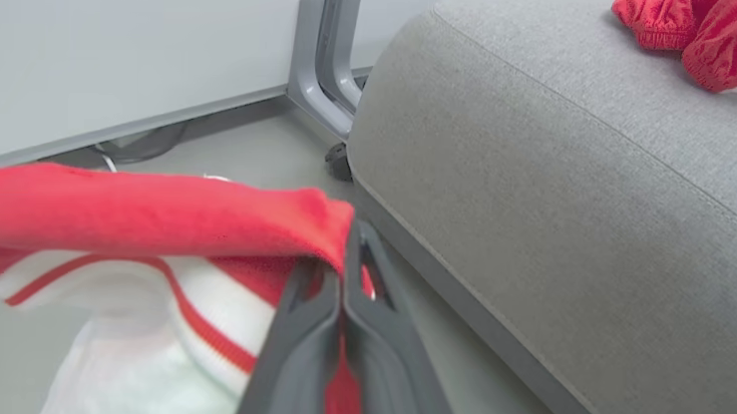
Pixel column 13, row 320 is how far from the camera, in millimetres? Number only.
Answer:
509
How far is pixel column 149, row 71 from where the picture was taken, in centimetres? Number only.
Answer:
63.0
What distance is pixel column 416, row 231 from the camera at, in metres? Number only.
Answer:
0.563
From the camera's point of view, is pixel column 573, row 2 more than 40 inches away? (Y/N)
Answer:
N
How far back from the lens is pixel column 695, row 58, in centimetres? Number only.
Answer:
41.0
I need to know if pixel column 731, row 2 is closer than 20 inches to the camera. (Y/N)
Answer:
Y
